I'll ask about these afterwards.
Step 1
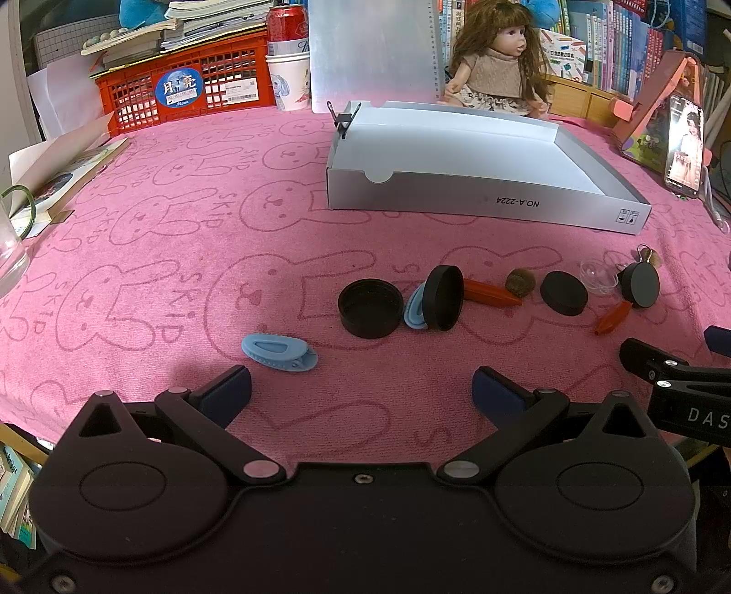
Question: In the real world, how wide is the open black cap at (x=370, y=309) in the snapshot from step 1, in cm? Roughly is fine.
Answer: Approximately 3 centimeters

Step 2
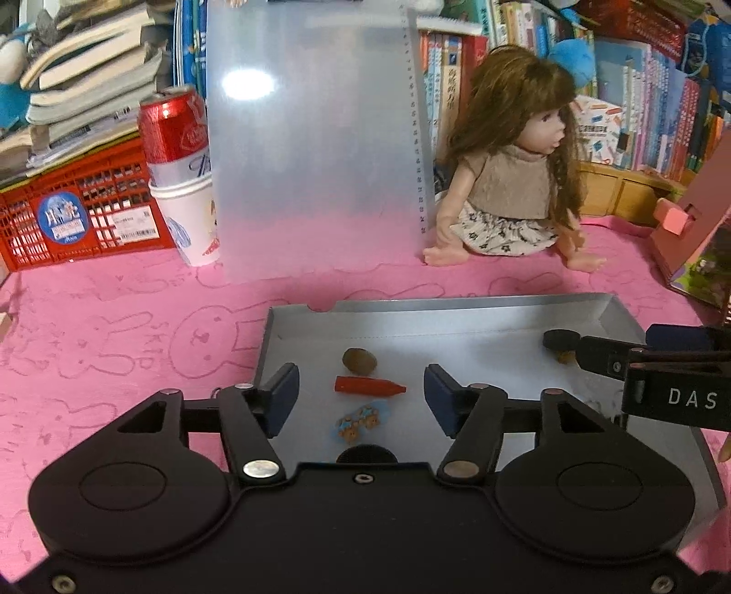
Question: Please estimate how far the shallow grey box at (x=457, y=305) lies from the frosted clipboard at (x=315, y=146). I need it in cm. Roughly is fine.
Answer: Approximately 20 centimeters

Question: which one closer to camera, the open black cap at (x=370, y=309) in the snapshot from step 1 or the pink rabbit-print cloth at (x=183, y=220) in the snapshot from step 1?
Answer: The open black cap

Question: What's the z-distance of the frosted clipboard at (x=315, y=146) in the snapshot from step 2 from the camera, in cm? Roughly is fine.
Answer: Approximately 31 centimeters

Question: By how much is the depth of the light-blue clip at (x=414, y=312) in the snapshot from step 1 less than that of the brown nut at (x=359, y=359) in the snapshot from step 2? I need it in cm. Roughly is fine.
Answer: 6 centimeters

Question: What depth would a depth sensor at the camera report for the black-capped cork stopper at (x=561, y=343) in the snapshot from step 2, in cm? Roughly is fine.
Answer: Approximately 24 centimeters

